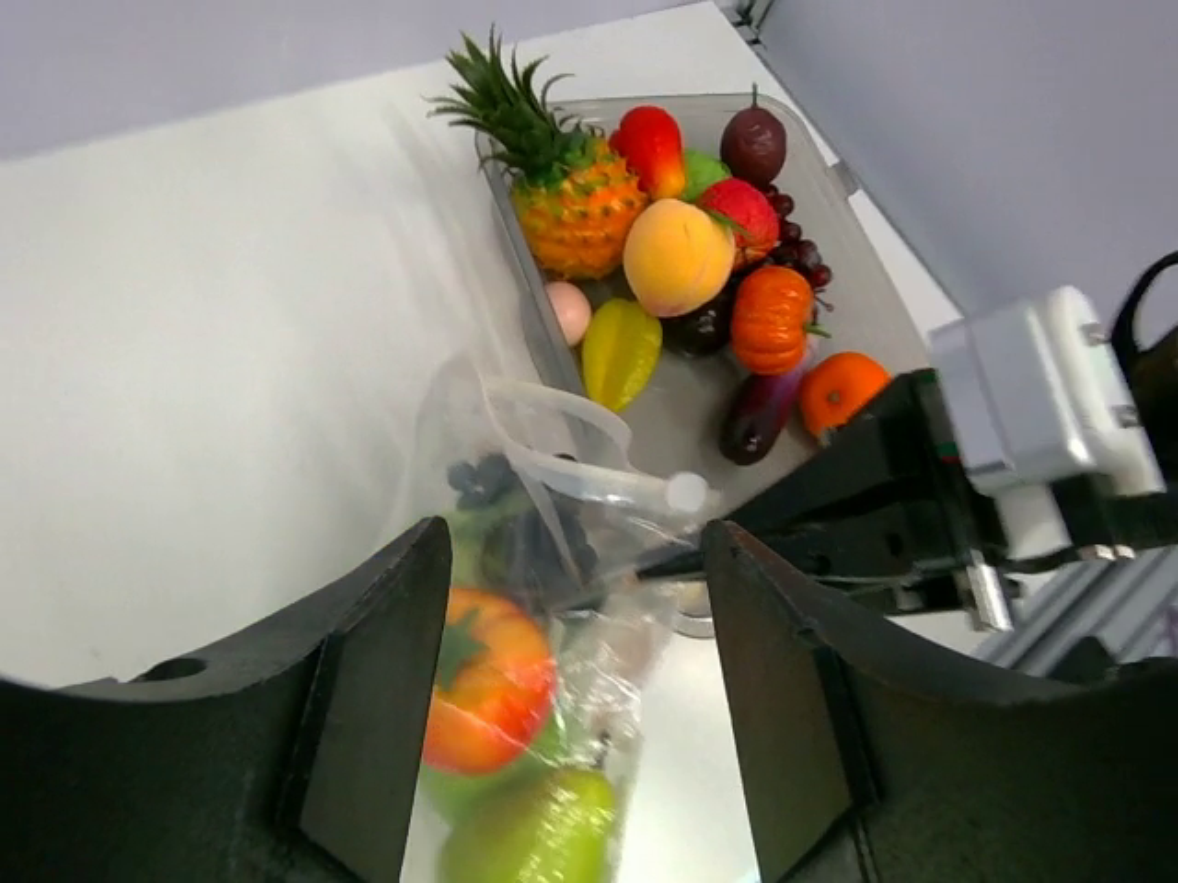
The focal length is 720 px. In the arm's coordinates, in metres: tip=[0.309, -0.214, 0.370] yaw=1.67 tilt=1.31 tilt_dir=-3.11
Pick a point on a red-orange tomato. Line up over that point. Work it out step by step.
Red-orange tomato: pixel (497, 666)
Spot straight below the gripper: (469, 663)
Error right in the picture ≈ 0.013 m
Error up in the picture ≈ 0.000 m
Picture right, in the arm's axes = (cos(yaw), sin(yaw)) = (cos(1.67), sin(1.67)) = (-0.099, 0.995)
Picture up, in the arm's axes = (-sin(yaw), cos(yaw)) = (-0.995, -0.099)
Move = error right * picture right + error up * picture up = 0.013 * (-0.099, 0.995) + 0.000 * (-0.995, -0.099) = (-0.001, 0.013) m
Target = tip + move = (0.309, -0.214) + (-0.001, 0.013) = (0.308, -0.201) m
Distance to move = sqrt((-0.001)^2 + 0.013^2) = 0.013 m
Lined up to begin with (within 0.02 m)? 0.013 < 0.02, so yes
